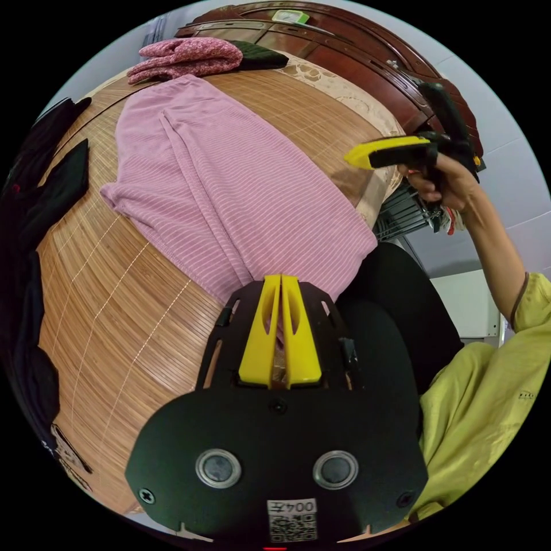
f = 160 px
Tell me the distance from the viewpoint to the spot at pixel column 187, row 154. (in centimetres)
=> 19.8
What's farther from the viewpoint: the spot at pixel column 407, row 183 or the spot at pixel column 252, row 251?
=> spot at pixel column 407, row 183
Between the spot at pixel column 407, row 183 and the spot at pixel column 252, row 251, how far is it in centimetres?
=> 101.2
